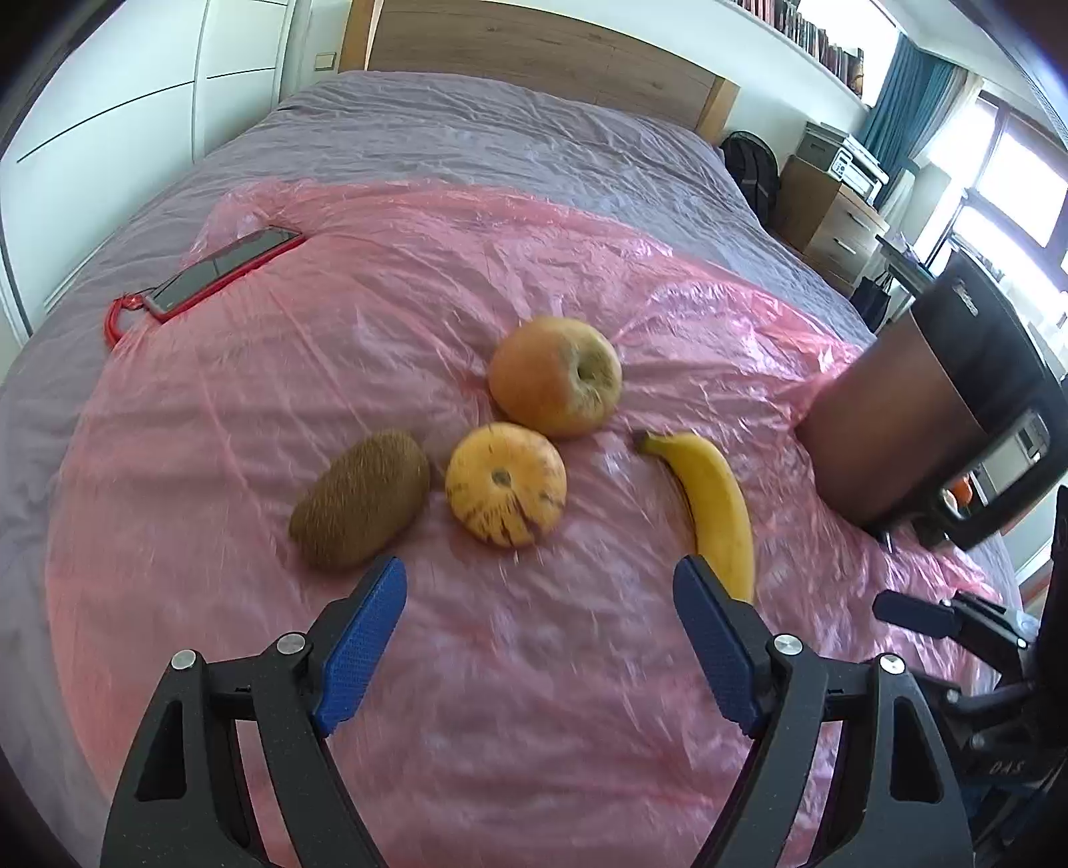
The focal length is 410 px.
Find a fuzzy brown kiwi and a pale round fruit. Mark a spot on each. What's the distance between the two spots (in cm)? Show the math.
Fuzzy brown kiwi: pixel (368, 495), depth ≈ 16.0 cm
Pale round fruit: pixel (554, 372), depth ≈ 20.6 cm
Offset in the image plane ≈ 9.8 cm
Depth offset = 20.6 - 16.0 = 4.6 cm
Straight-line distance = √(offset in the image plane² + depth offset²) = √(9.8² + 4.6²) = 10.8 cm
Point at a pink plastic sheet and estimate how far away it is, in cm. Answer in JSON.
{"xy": [539, 718], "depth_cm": 13.4}
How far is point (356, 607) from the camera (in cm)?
8.6
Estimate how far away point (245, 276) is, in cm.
24.7
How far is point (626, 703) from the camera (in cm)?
14.5
